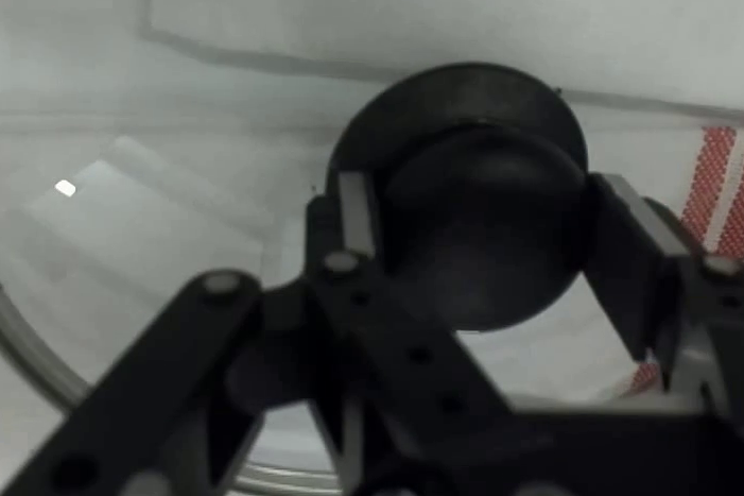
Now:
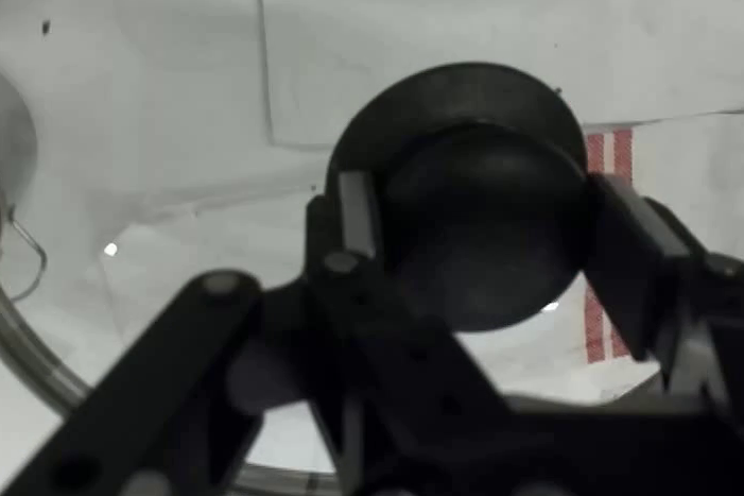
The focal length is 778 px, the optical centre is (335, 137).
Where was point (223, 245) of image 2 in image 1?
[34, 180]
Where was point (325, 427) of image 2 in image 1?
on the gripper
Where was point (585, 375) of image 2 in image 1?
hidden
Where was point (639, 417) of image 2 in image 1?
on the gripper
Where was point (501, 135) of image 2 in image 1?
moved
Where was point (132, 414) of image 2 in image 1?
on the gripper
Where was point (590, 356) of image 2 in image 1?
hidden
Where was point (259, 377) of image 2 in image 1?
on the gripper
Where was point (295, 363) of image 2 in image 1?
on the gripper
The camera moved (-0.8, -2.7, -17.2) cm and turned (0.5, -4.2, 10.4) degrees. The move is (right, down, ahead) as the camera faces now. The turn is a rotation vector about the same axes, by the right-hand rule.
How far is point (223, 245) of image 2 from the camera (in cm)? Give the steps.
In image 1: (34, 180)
Lens distortion: small
Corrected for the turn = (34, 180) rotated by (-0.5, 4.2, -10.4) degrees = (110, 233)
Disparity in x = 110 - 223 = -113 px
Pixels from centre = 110 - 335 = -225 px
Depth = (focal length * move right - pixels from centre * move ahead) / disparity = (778 * (-0.8) - (-225) * (-17.2)) / (-113) = (-622.4 - 3870) / (-113) = -4492.4 / (-113) = 39.8 cm
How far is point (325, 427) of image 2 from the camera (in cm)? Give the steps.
In image 1: it moves with the camera, so can't triangulate
Depth ≈ 12.1 cm
